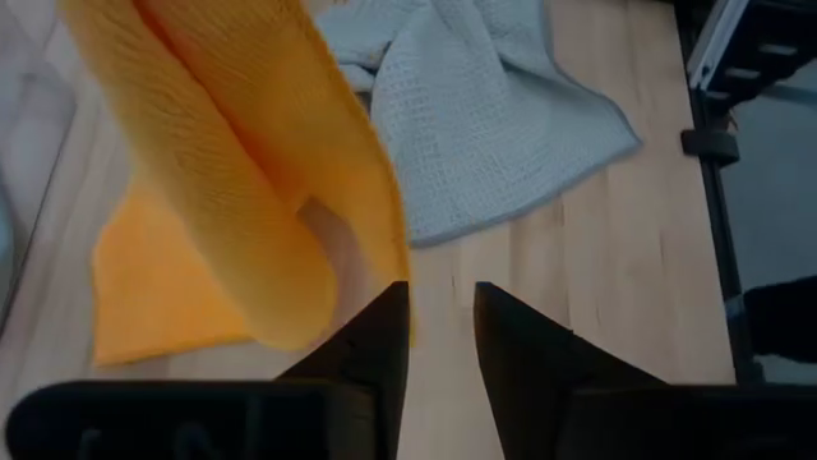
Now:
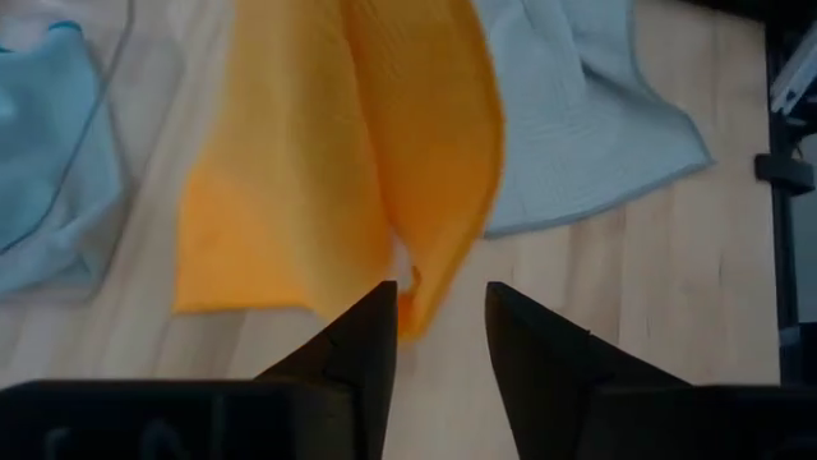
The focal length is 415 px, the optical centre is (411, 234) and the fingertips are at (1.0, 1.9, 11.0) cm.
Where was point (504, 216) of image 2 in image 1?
[438, 223]
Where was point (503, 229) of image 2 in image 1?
[438, 236]
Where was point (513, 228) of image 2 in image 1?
[450, 233]
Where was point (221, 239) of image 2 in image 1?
[137, 280]
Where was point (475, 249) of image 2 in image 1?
[413, 260]
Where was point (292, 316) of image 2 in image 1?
[232, 350]
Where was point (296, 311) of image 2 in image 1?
[235, 344]
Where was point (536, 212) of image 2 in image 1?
[473, 214]
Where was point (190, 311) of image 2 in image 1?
[115, 361]
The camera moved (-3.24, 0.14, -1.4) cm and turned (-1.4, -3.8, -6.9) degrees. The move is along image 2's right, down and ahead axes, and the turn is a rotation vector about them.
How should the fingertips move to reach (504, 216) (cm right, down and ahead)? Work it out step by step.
In image 1: (438, 223)
Lens distortion: small
Corrected for the turn = (438, 223) rotated by (1.4, 3.8, 6.9) degrees = (468, 218)
Parallax in x = 468 - 504 = -36 px
Pixels from centre = 468 - 411 = 57 px
Depth = (focal length · move right - pixels from centre · move ahead) / parallax = (415 · (-3.24) - 57 · (-1.4)) / (-36) = (-1344.6 - (-79.8)) / (-36) = -1264.8 / (-36) = 35.1 cm
Right of the camera = (x - centre x) · depth / focal length = (504 - 411) · 35.1 / 415 = 7.9 cm
Down from the camera = (y - centre y) · depth / focal length = (216 - 234) · 35.1 / 415 = -1.5 cm
From the fingertips = (right, down, depth) - fingertips = (7.9, -1.5, 35.1) - (1.0, 1.9, 11.0) = (6.9, -3.4, 24.1) cm
Would the fingertips close on that exact spot? no
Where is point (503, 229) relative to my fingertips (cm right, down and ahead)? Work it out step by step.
In image 1: (438, 236)
Lens distortion: small
Corrected for the turn = (438, 236) rotated by (1.4, 3.8, 6.9) degrees = (466, 231)
Parallax in x = 466 - 503 = -37 px
Pixels from centre = 466 - 411 = 55 px
Depth = (focal length · move right - pixels from centre · move ahead) / parallax = (415 · (-3.24) - 55 · (-1.4)) / (-37) = (-1344.6 - (-77)) / (-37) = -1267.6 / (-37) = 34.3 cm
Right of the camera = (x - centre x) · depth / focal length = (503 - 411) · 34.3 / 415 = 7.6 cm
Down from the camera = (y - centre y) · depth / focal length = (229 - 234) · 34.3 / 415 = -0.4 cm
From the fingertips = (right, down, depth) - fingertips = (7.6, -0.4, 34.3) - (1.0, 1.9, 11.0) = (6.6, -2.3, 23.3) cm
Would the fingertips close on that exact spot? no
